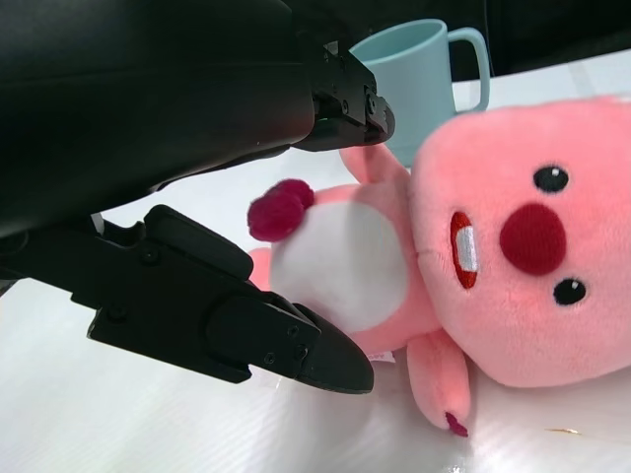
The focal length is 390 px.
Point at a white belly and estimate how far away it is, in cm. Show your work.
Pixel: (340, 266)
Opposite edges: (295, 233), (404, 295)
Apparent size = sqrt((404 - 295)^2 + (295 - 233)^2) = 125 px
Real size ≈ 4.6 cm
Distance from the camera = focal length * real size / apparent size = 390 * 4.6 / 125 = 14.4 cm
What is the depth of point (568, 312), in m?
0.12
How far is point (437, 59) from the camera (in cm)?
28.4
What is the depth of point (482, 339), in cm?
13.0
